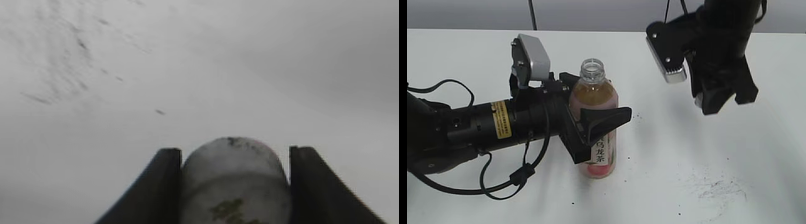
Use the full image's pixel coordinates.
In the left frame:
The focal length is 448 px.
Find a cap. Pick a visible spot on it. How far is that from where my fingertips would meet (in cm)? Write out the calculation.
Where the fingertips would meet: at (237, 184), depth ≈ 12.1 cm
Cap: at (232, 195), depth ≈ 10.4 cm
Forward = object depth − fingertip depth = 10.4 − 12.1 = -1.7 cm
Right of the fingertips ≈ -0.1 cm
Down from the fingertips ≈ -0.1 cm
Straight-line distance = √(forward² + right² + down²) = √((-1.7)² + (-0.1)² + (-0.1)²) = 1.7 cm
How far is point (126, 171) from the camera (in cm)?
27.2
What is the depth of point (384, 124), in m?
0.264
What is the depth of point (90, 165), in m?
0.270
